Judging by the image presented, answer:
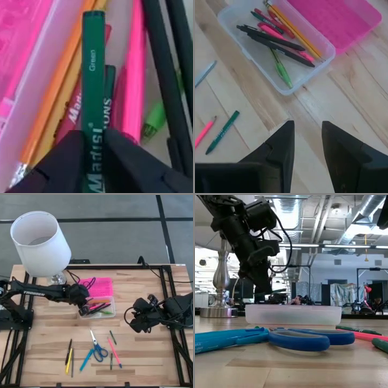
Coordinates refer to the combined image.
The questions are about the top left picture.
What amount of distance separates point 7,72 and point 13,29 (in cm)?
2.8

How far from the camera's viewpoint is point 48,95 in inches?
6.77

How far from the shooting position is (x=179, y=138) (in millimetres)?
165

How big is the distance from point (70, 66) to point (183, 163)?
0.08 meters

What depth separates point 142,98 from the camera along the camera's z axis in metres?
0.17

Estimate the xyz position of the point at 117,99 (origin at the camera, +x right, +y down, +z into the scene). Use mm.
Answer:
(12, 2, 177)

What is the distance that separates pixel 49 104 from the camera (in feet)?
0.56

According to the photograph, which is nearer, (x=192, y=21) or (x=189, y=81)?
(x=189, y=81)

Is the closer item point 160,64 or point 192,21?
point 160,64

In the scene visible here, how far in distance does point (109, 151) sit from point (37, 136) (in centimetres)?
8.4

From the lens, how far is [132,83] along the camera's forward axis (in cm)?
17.5

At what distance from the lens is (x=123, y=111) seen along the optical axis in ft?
0.57

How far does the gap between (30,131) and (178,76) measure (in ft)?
0.29

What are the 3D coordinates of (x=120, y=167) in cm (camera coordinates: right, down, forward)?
(0.6, 1.8, 7.9)

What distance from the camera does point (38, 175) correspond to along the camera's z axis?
71 mm

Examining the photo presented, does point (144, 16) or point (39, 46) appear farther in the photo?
point (144, 16)

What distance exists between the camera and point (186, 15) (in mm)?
185
